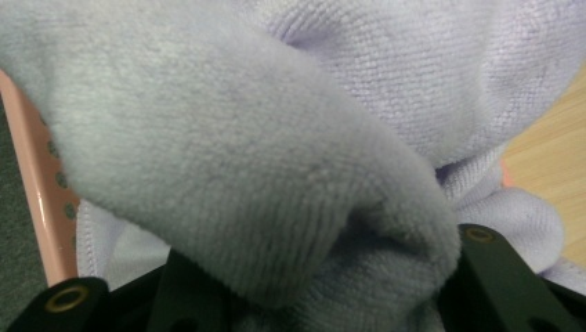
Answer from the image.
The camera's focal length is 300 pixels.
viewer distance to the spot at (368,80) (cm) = 6
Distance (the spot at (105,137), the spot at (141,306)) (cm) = 4
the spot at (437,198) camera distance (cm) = 6
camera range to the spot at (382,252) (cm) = 6
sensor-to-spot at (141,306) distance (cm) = 7
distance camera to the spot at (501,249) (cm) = 7
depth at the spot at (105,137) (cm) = 5
